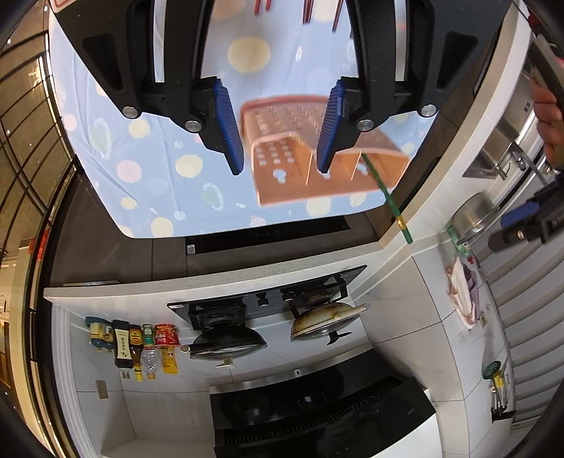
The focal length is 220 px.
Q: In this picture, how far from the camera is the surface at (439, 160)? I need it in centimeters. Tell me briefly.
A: The surface at (439, 160) sits about 45.7 cm away.
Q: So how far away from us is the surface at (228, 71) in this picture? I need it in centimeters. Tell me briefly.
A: Approximately 22.3 cm.
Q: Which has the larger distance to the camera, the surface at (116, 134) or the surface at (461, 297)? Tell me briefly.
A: Probably the surface at (461, 297).
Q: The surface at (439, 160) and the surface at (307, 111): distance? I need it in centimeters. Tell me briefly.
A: Around 44.6 cm.
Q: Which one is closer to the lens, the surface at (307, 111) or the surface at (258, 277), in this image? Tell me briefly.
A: The surface at (307, 111), it seems.
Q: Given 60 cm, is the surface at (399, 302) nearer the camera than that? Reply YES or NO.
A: NO
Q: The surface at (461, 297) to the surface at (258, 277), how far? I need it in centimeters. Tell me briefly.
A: Roughly 81.2 cm in a straight line.
